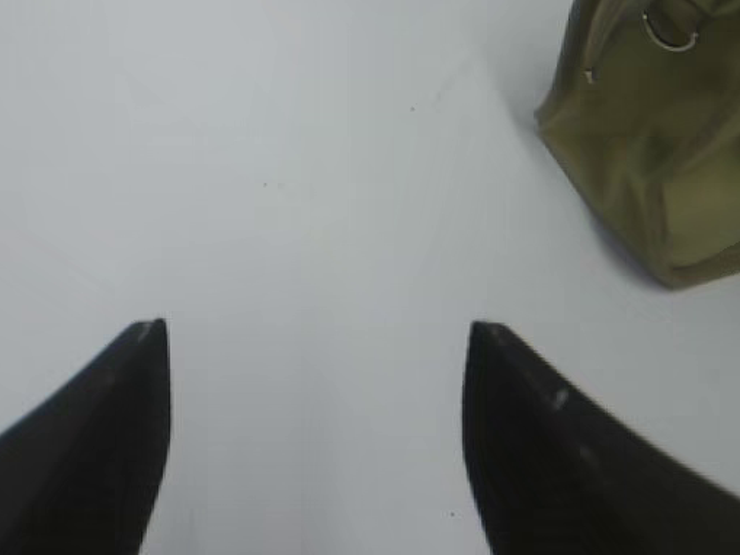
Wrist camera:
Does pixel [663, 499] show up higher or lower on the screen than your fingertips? In the picture, pixel [663, 499] appears lower than the fingertips.
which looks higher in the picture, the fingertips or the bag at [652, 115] The bag at [652, 115] is higher in the picture.
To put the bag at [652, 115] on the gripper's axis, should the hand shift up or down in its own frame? The gripper should go down.
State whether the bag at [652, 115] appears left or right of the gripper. Hmm, right.
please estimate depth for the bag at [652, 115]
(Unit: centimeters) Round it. Maybe 40 centimetres.
